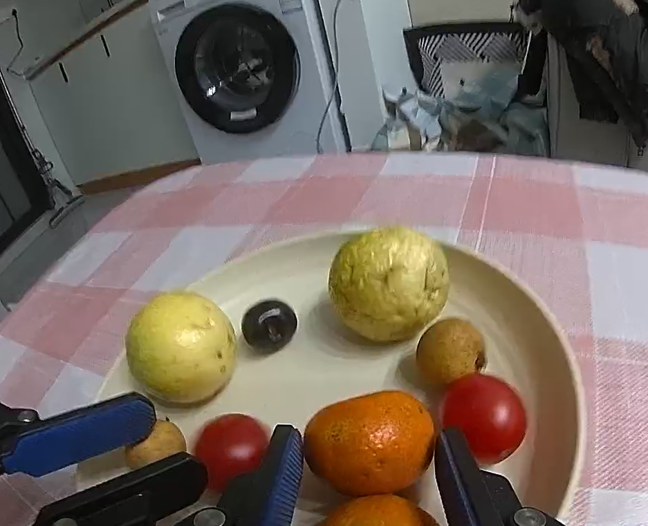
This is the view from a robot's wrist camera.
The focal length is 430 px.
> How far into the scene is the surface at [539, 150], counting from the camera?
1.103 metres.
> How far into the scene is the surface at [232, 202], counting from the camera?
0.307 metres.
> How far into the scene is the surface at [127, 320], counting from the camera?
0.220 metres.
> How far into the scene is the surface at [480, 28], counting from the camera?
1.187 metres.
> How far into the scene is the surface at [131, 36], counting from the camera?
1.242 metres.
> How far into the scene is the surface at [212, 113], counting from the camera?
1.222 metres.
